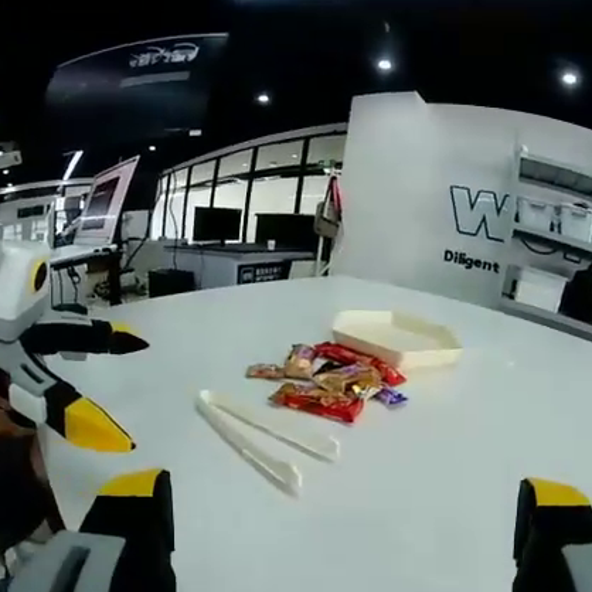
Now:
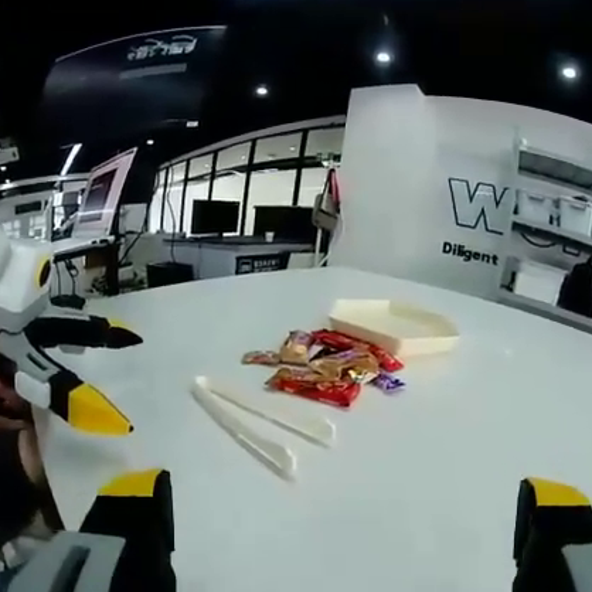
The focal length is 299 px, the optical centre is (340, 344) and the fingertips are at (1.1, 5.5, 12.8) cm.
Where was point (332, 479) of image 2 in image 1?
[336, 494]
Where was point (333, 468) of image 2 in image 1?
[337, 481]
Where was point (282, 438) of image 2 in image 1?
[287, 454]
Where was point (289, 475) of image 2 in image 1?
[294, 491]
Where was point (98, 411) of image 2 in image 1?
[97, 427]
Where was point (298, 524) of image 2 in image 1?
[303, 539]
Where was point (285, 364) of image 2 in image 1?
[289, 379]
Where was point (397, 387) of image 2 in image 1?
[400, 401]
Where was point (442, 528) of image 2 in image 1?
[444, 539]
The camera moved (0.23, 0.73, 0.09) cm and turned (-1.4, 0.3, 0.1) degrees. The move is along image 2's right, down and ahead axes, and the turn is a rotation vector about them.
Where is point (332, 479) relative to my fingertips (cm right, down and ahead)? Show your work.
In image 1: (336, 494)
Lens distortion: too large to triangulate
Depth by eye ≈ 18.4 cm
Right of the camera ≈ -0.6 cm
Down from the camera ≈ 8.9 cm
Offset = (right, down, depth) − fingertips = (-0.6, 8.9, 18.4) − (1.1, 5.5, 12.8) = (-1.7, 3.4, 5.6) cm
If I closed now, would that point be between the fingertips? no
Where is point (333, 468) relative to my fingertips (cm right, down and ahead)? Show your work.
In image 1: (337, 481)
Lens distortion: small
Without the rotation = (337, 481) rotated by (1.4, -0.3, -0.1) degrees = (336, 472)
Disparity in y = 472 − 468 = 4 px, too small to triangulate
Depth by eye ≈ 19.5 cm
Right of the camera ≈ -0.5 cm
Down from the camera ≈ 8.5 cm
Offset = (right, down, depth) − fingertips = (-0.5, 8.5, 19.5) − (1.1, 5.5, 12.8) = (-1.6, 3.0, 6.7) cm
If I closed now, would that point be between the fingertips? no
